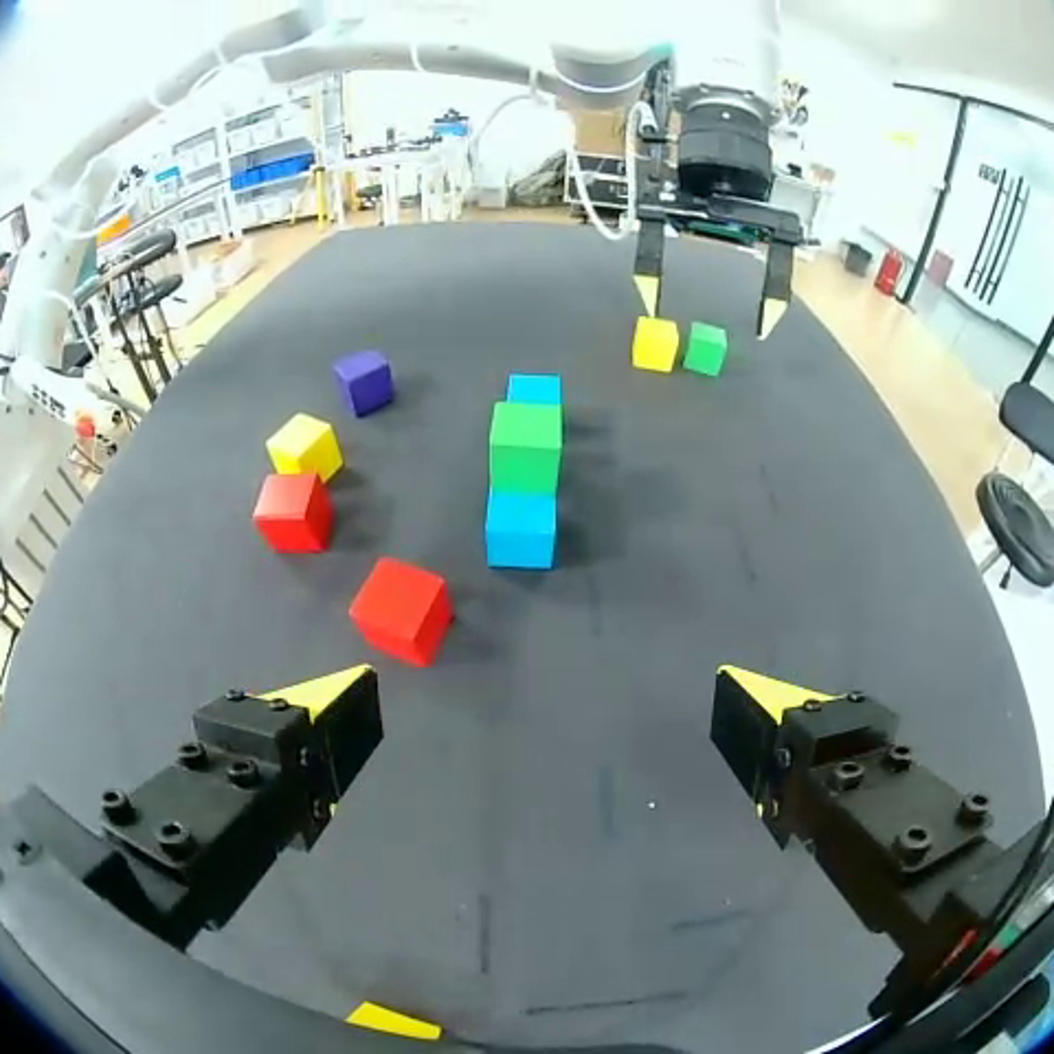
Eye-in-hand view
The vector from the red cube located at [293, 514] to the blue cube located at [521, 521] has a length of 4.3 in.
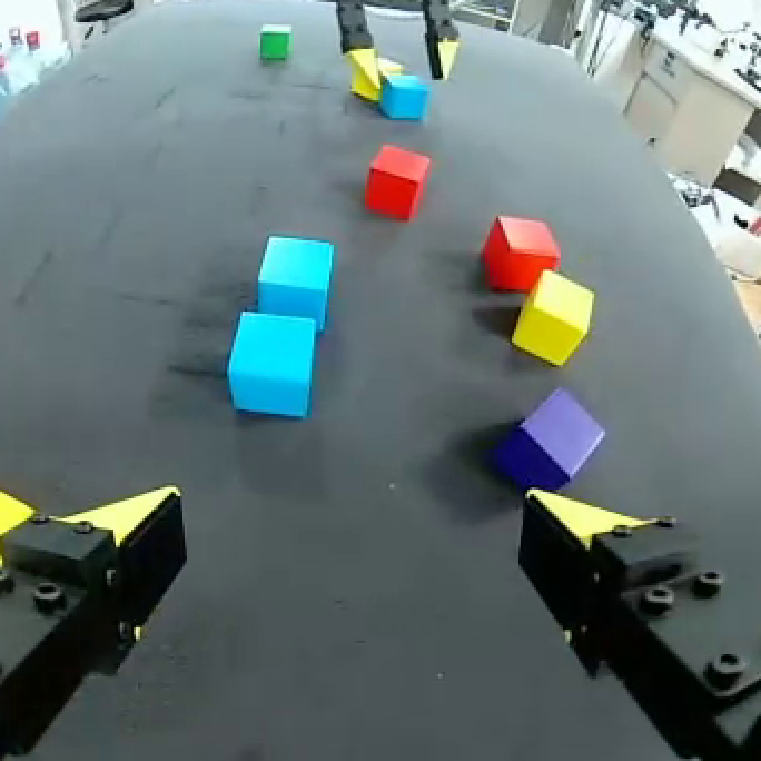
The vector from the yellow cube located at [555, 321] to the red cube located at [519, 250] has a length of 1.8 in.
